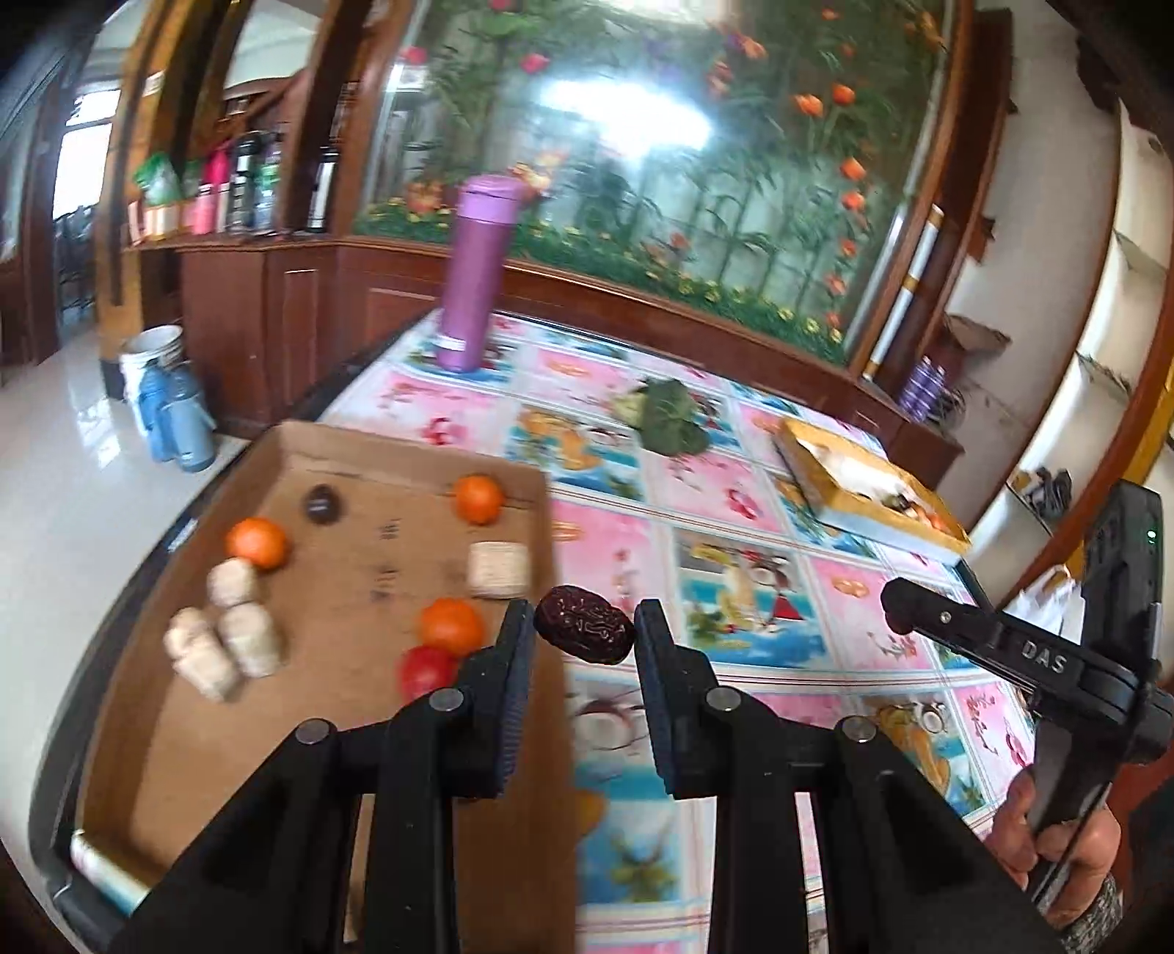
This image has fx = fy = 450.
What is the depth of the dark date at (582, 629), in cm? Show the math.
Actual span ≈ 1.7 cm
Opposite edges: (571, 654), (599, 596)
Span in pixels = √((599 - 571)² + (654 - 596)²) = 64 px
Depth = focal length · actual span / span in pixels = 450 · 1.7 / 64 = 12.0 cm
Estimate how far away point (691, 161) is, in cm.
105.2
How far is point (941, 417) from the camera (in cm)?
134.0
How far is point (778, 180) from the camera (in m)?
1.07
